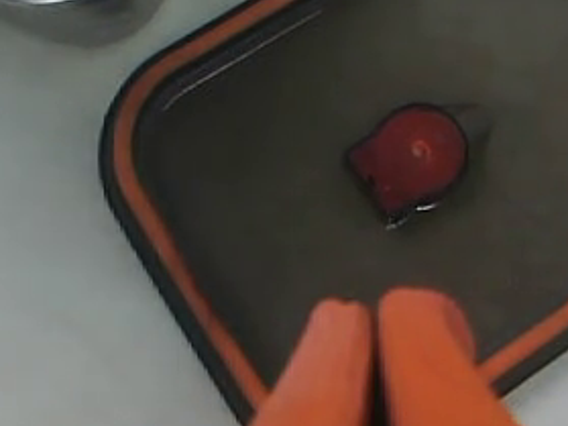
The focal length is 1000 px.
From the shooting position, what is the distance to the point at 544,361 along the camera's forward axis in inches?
12.66

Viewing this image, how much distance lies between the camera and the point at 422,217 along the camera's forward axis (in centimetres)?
33.7

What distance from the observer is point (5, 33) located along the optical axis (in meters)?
0.358

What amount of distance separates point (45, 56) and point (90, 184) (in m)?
0.050

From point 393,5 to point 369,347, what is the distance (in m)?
0.270

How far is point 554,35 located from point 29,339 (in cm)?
20.6

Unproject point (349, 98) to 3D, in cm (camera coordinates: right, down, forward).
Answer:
(2.3, -4.0, 34.8)

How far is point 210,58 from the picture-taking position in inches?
13.84

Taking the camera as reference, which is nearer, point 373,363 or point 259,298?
point 373,363

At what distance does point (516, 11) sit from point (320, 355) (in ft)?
0.914

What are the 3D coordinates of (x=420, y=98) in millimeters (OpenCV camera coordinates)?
(48, -40, 347)

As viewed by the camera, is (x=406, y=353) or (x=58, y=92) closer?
(x=406, y=353)

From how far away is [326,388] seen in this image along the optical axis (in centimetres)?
9.5

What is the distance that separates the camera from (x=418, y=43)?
1.155ft

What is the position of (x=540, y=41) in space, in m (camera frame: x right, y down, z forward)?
(0.092, -0.061, 0.351)

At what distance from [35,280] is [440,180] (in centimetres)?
13.6

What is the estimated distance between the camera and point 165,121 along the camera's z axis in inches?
13.69

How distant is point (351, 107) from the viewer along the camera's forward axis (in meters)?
0.347

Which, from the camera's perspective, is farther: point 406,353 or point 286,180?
point 286,180

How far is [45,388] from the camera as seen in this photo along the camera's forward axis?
0.332m
